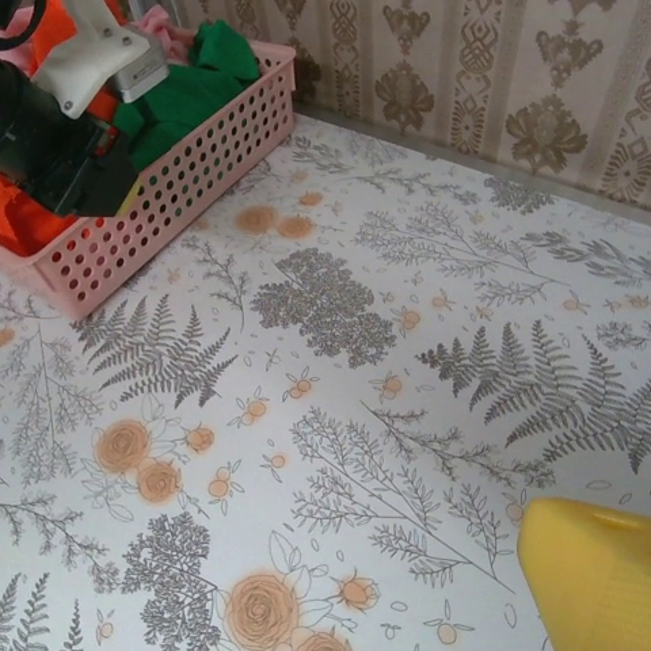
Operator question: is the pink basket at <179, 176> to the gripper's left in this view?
Yes
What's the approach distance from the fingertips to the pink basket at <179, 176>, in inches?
Close to 16.3in.
